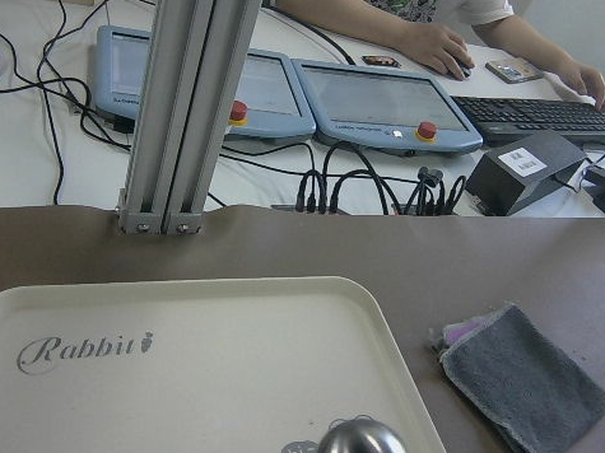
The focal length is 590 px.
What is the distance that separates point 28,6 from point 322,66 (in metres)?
0.470

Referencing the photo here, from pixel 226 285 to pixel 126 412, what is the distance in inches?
4.98

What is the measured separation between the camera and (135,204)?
47.7cm

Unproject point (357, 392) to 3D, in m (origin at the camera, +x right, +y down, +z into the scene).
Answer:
(0.042, 0.126, 0.456)

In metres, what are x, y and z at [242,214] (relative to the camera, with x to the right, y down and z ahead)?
(-0.055, -0.011, 0.549)

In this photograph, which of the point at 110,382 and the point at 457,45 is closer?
the point at 110,382

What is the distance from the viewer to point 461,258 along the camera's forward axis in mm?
616

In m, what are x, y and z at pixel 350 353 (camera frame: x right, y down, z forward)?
(0.039, 0.102, 0.480)

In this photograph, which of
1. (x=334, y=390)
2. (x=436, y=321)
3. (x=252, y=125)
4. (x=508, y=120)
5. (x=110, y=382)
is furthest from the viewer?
(x=508, y=120)

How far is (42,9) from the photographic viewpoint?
913mm

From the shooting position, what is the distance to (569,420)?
0.488 metres

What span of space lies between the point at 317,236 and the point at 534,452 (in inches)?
10.13

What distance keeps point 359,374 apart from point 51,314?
0.758 ft

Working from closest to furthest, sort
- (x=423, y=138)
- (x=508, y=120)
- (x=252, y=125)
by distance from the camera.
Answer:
(x=252, y=125), (x=423, y=138), (x=508, y=120)

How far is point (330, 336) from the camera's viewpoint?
0.487 metres

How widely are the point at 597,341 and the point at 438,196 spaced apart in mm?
296

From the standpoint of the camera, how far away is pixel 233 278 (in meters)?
0.498

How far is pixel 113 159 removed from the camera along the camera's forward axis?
72.0cm

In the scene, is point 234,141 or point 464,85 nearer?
point 234,141

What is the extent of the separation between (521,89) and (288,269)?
38.69 inches

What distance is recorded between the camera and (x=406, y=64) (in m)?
1.196

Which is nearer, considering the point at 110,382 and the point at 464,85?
the point at 110,382

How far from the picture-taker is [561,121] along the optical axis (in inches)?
46.19
